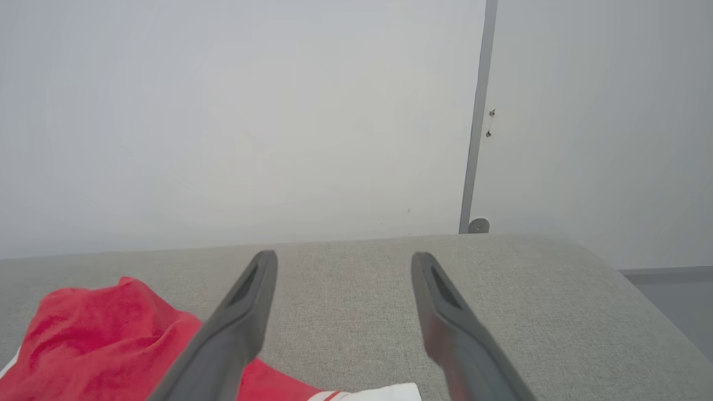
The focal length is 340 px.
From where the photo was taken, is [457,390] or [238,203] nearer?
[457,390]

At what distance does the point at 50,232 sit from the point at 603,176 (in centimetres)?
111.4

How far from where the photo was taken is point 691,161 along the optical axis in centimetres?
70.5

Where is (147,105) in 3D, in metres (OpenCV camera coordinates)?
(-0.343, -0.156, 0.543)

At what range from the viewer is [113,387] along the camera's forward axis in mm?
222

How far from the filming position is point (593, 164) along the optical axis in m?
0.705

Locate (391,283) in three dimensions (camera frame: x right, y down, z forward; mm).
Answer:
(40, 95, 396)

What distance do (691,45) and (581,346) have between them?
0.635m

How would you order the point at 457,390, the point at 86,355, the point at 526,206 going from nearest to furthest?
the point at 457,390
the point at 86,355
the point at 526,206

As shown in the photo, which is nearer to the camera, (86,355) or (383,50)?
(86,355)

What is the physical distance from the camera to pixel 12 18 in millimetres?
471

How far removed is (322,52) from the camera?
0.528 m

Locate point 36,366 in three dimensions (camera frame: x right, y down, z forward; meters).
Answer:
(-0.233, 0.121, 0.230)

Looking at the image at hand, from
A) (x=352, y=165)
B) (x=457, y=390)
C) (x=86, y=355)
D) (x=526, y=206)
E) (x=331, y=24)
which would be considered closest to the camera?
(x=457, y=390)

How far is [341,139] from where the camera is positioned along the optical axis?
0.590 metres

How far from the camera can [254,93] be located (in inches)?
21.55

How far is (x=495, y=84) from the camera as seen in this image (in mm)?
622

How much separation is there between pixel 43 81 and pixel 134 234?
298 millimetres

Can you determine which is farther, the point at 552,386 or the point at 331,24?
the point at 331,24

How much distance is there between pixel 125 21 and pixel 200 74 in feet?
0.419

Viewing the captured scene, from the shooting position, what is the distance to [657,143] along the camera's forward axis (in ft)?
2.254

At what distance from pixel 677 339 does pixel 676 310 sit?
724 mm

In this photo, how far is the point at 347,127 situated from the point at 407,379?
405mm
